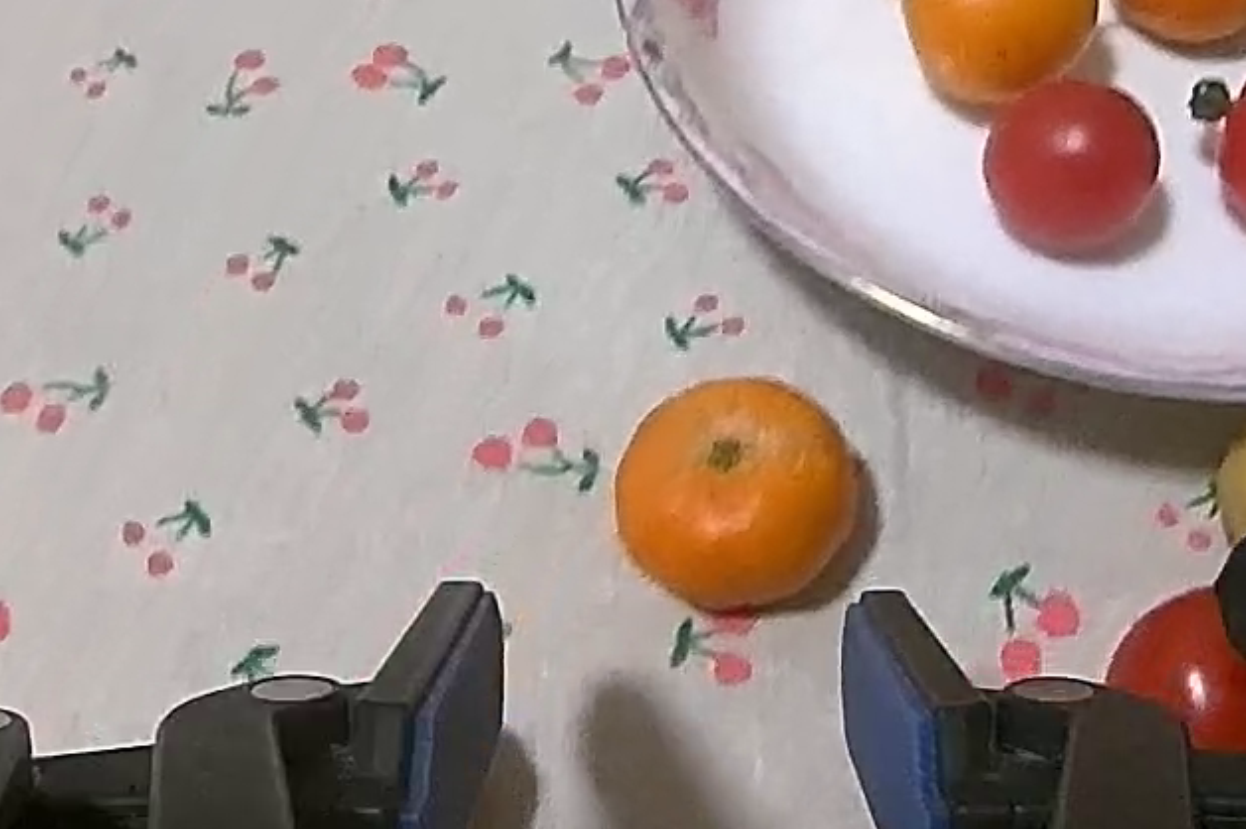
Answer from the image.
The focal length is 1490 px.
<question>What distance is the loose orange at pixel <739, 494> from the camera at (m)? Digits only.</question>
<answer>0.202</answer>
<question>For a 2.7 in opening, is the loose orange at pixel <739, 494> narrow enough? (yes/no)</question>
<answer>yes</answer>
